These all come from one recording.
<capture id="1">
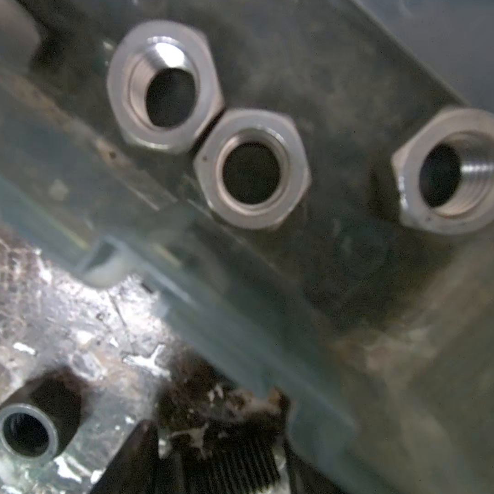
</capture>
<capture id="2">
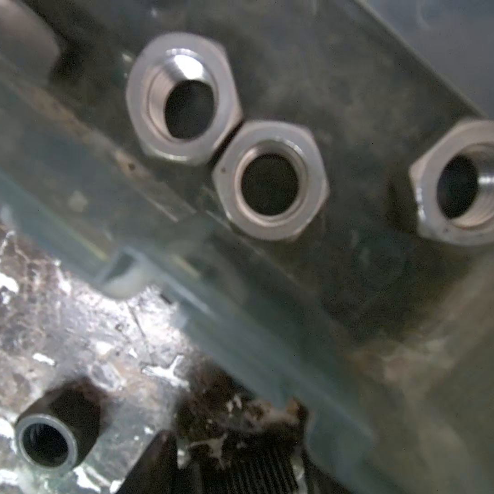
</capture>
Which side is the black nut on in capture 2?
left
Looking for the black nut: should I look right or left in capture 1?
left
